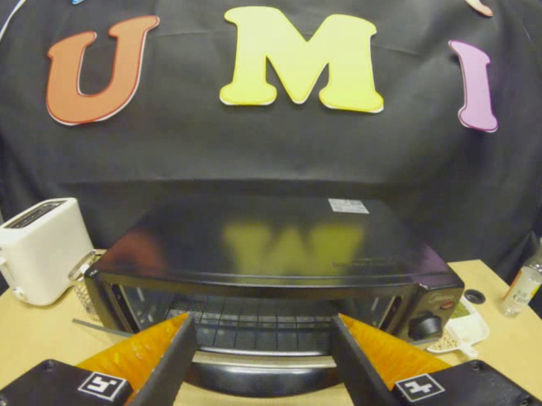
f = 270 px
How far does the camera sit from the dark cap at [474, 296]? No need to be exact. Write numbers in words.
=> Thirty-nine centimetres.
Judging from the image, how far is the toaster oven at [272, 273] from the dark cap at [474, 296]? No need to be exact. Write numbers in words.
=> Forty-nine centimetres.
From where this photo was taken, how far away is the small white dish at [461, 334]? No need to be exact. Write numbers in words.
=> Twenty-nine centimetres.
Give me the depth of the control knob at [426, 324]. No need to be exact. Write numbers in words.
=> Nineteen centimetres.
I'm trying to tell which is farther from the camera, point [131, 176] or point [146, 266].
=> Point [131, 176].
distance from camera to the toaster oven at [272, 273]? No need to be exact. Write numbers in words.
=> Twenty centimetres.
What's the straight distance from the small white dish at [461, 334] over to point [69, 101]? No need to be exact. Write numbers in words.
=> Ninety-seven centimetres.
